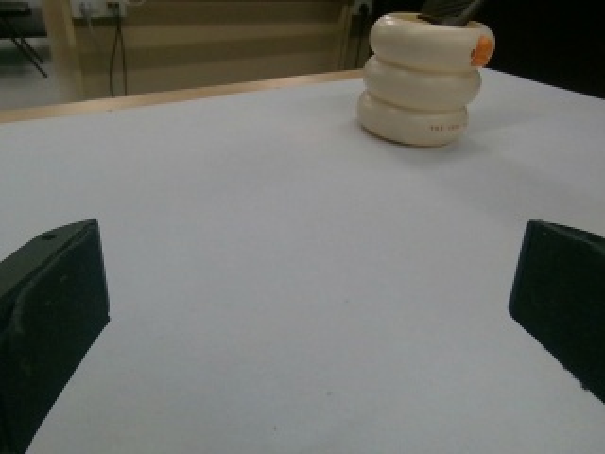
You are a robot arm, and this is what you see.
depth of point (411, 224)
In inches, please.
Approx. 10.9in

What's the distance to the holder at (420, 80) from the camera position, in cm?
Approx. 35.0cm

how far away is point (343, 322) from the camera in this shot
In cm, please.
Approx. 19.6cm

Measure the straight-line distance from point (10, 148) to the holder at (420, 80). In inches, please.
Approx. 13.2in

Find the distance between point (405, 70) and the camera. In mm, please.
Approx. 353mm

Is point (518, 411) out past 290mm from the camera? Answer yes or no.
No

